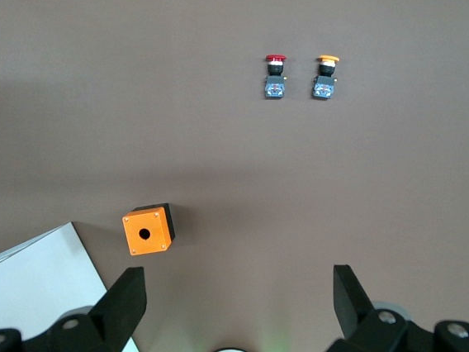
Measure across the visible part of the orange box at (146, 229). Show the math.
Physical span ≈ 8.9 cm
Edge pixels: (126, 234), (173, 224)
Span in pixels = sqrt((173 - 126)^2 + (234 - 224)^2) = 48 px
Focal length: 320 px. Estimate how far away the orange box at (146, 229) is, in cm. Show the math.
Distance from the camera = focal length * physical span / span in pixels = 320 * 8.9 / 48 = 59.3 cm
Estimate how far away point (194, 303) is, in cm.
69.3
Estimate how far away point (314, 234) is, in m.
0.668
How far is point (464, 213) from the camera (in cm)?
65.9
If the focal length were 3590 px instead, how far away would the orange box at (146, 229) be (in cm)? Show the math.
Distance from the camera = focal length * physical span / span in pixels = 3590 * 8.9 / 48 = 665.6 cm
